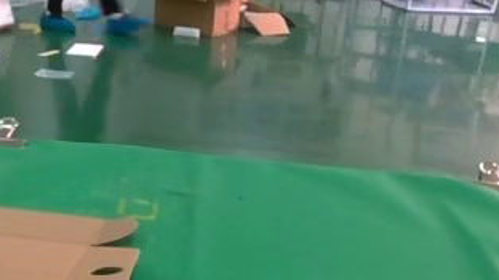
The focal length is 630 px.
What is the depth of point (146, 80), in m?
3.271
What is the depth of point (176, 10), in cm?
407.4
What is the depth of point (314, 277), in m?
0.536
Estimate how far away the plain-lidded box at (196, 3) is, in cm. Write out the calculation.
Physical span ≈ 55.3 cm
Edge pixels: (156, 1), (240, 6)
Span in pixels = √((240 − 156)² + (6 − 1)²) = 84 px
Distance from the camera = focal length × physical span ÷ span in pixels = 630 × 55.3 ÷ 84 = 414.8 cm
